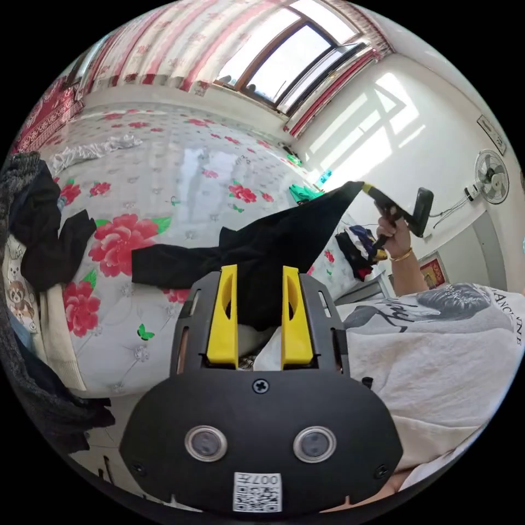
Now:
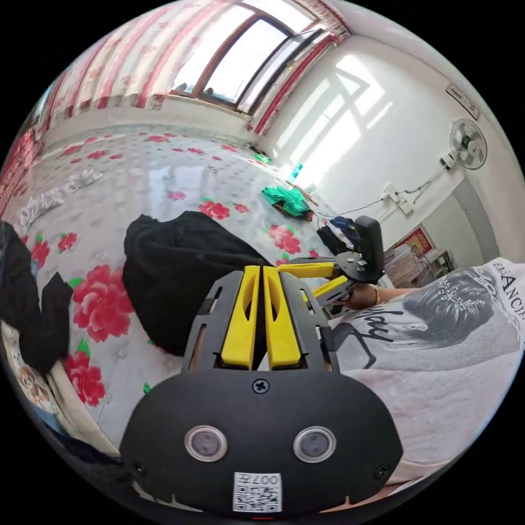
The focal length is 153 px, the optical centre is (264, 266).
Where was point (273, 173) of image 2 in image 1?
[302, 175]
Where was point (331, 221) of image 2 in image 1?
[350, 228]
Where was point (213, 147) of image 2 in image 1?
[248, 140]
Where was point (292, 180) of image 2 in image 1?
[319, 185]
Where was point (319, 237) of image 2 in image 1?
[336, 241]
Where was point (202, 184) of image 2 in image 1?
[234, 169]
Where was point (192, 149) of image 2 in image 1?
[229, 137]
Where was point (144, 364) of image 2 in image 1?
[145, 308]
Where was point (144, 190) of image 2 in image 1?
[180, 162]
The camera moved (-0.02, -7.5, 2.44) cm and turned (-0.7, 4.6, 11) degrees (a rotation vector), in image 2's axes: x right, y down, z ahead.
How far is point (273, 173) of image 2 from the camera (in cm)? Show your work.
Match in image 1: (302, 175)
Lens distortion: too large to triangulate
Depth by eye: about 149.3 cm
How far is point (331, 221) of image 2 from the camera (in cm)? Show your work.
Match in image 1: (350, 228)
Lens distortion: too large to triangulate
Depth by eye: about 95.9 cm
